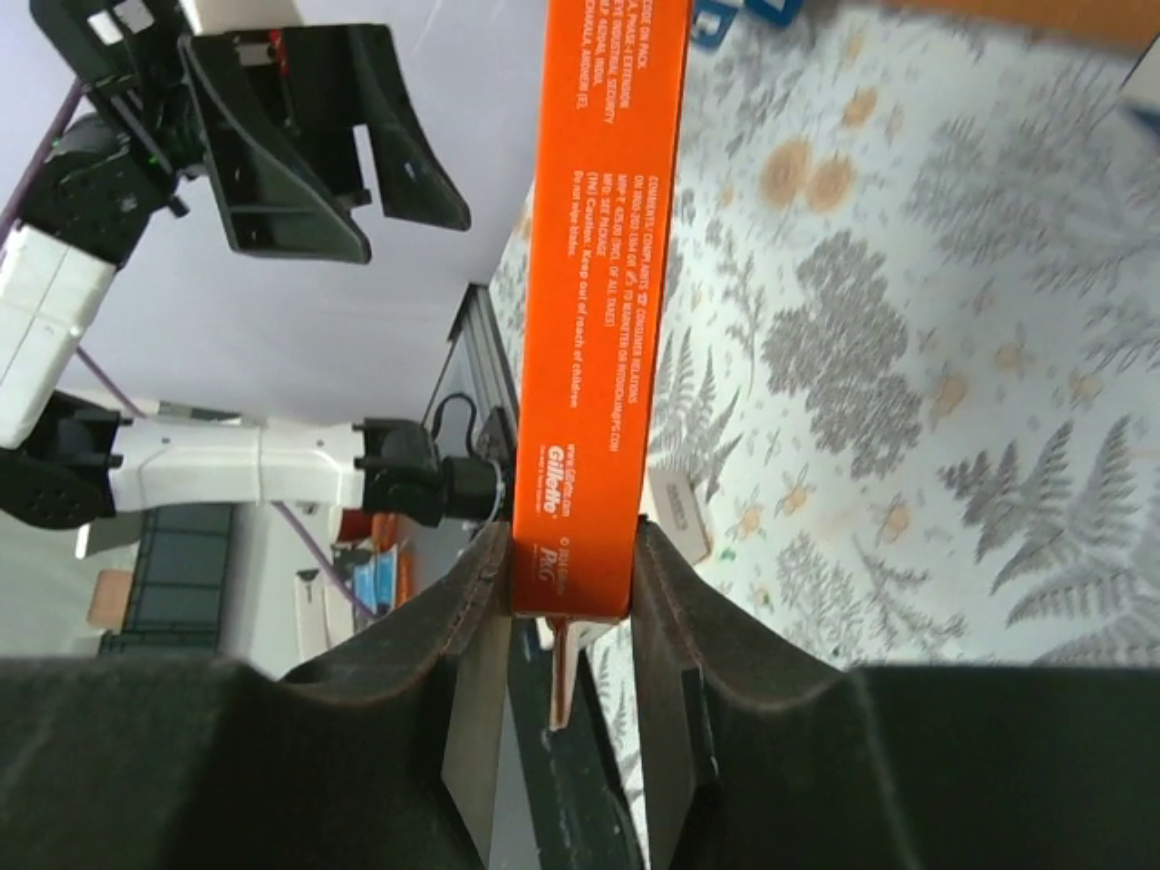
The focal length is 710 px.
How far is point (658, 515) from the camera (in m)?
0.41
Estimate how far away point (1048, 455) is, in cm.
25.7
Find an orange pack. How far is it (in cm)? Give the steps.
Location: (613, 53)
Endpoints: (527, 301), (659, 312)
Apparent size = √((659 − 527)² + (312 − 301)²) = 132 px
Actual size ≈ 2.3 cm
Depth = focal length × actual size ÷ apparent size = 710 × 2.3 ÷ 132 = 12.4 cm
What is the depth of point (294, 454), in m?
0.61
